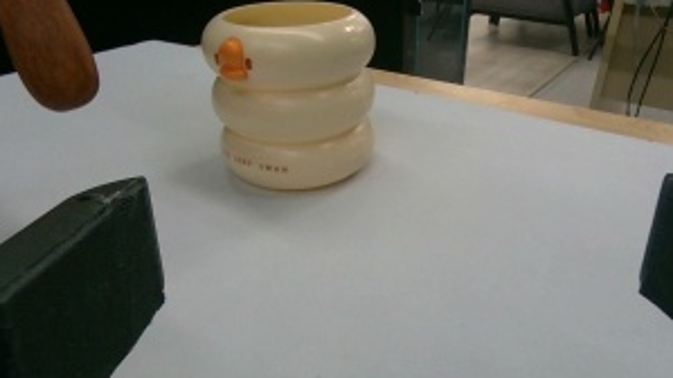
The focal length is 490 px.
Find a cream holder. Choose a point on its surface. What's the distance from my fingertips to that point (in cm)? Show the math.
Where the fingertips would meet: at (404, 231), depth ≈ 11.2 cm
Cream holder: at (289, 50), depth ≈ 25.8 cm
Forward = object depth - fingertip depth = 25.8 - 11.2 = 14.6 cm
Right of the fingertips ≈ -4.9 cm
Down from the fingertips ≈ -8.7 cm
Distance = √(forward² + right² + down²) = √(14.6² + (-4.9)² + (-8.7)²) = 17.7 cm
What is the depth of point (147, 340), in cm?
20.5
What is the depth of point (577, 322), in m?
0.212
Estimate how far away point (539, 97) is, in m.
2.504
